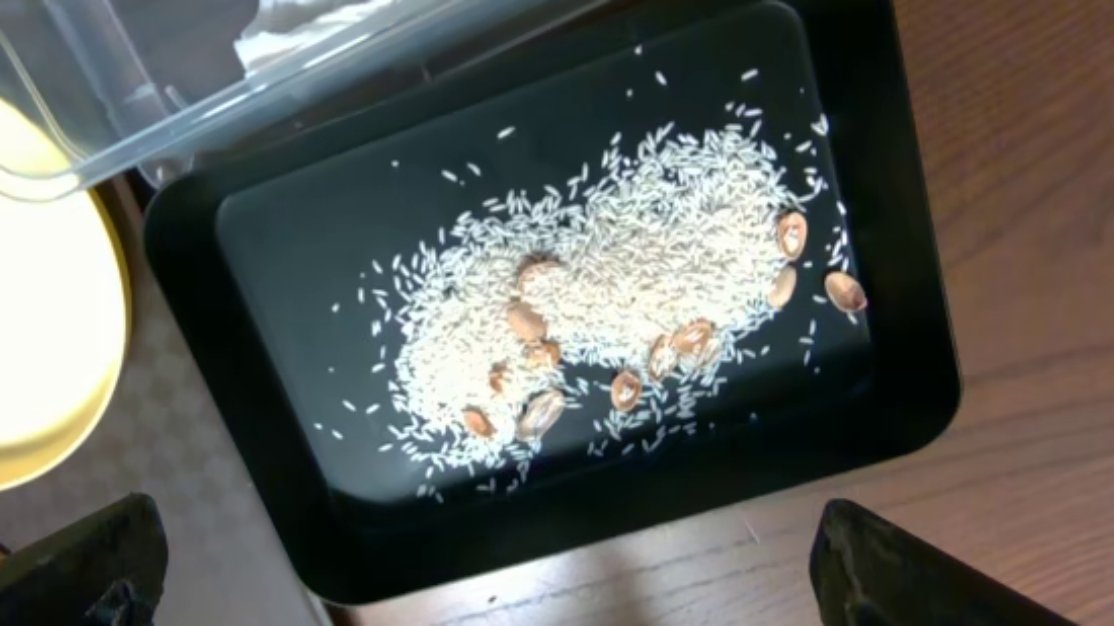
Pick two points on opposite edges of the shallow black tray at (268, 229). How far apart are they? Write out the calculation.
Real size ≈ 27.7 cm
Edge pixels: (206, 376), (919, 174)
Size in pixels = √((919 - 206)² + (376 - 174)²) = 741 px
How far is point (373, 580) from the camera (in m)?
0.288
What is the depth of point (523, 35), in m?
0.246
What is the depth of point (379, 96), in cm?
25.5
